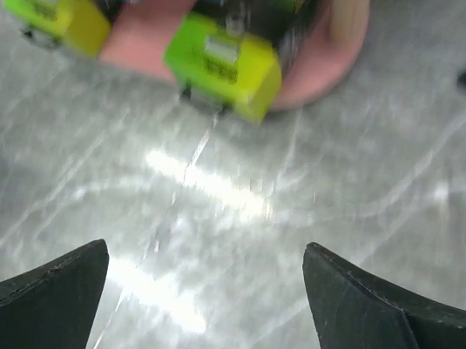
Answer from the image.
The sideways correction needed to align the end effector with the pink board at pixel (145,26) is 77 mm to the left.
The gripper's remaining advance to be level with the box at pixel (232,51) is 212 mm.
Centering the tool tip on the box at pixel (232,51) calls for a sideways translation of 19 mm to the right.
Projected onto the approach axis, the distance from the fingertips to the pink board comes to 327 mm.
